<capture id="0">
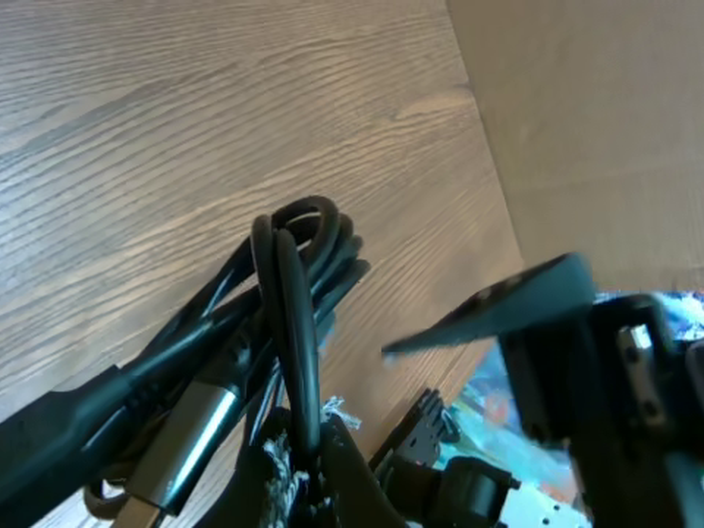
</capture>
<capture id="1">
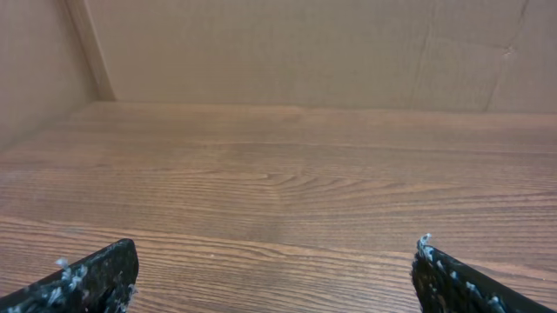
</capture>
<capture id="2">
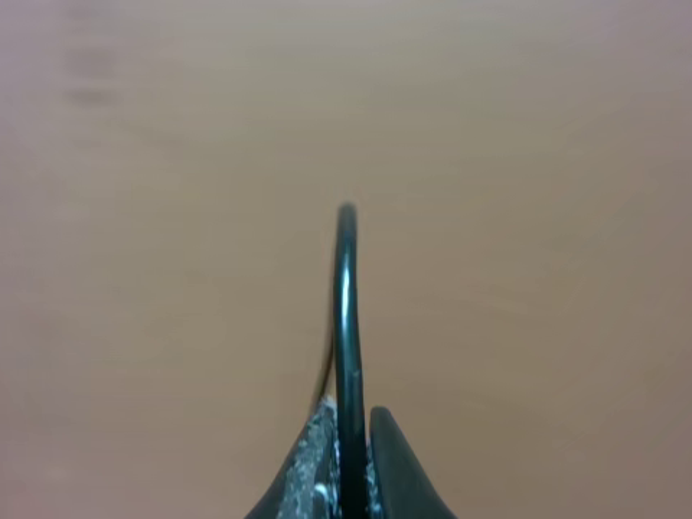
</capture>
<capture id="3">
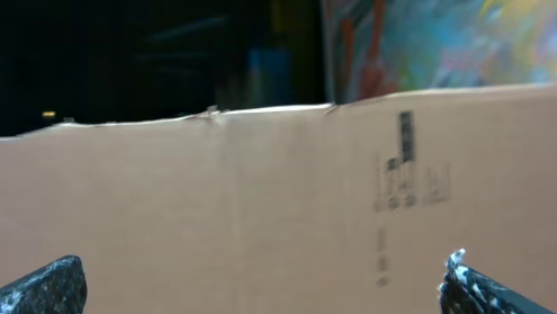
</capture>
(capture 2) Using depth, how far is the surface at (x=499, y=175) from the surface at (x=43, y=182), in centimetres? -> about 34.5 centimeters
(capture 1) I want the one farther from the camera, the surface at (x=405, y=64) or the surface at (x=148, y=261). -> the surface at (x=405, y=64)
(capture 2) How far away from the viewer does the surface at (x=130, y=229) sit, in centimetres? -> about 37.8 centimeters
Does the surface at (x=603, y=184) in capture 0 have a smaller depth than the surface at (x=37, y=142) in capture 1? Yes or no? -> no
